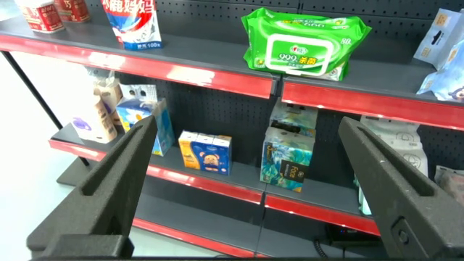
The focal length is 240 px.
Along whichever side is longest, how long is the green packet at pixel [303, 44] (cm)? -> 18.8 centimetres
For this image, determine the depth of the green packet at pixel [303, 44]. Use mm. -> 422 millimetres
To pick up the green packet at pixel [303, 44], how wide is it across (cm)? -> 10.8 centimetres
